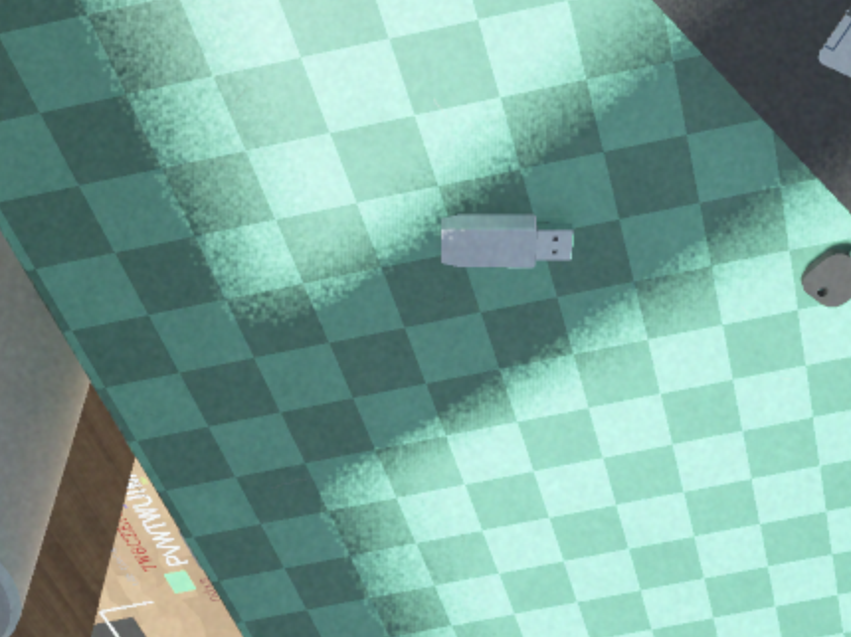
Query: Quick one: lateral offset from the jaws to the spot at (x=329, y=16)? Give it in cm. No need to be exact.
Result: 6 to the left
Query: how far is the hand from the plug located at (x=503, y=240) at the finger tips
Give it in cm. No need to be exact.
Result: 35
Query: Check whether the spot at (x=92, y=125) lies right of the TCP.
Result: no
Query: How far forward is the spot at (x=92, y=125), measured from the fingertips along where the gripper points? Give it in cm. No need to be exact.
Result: 31
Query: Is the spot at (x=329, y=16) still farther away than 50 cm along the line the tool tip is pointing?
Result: no
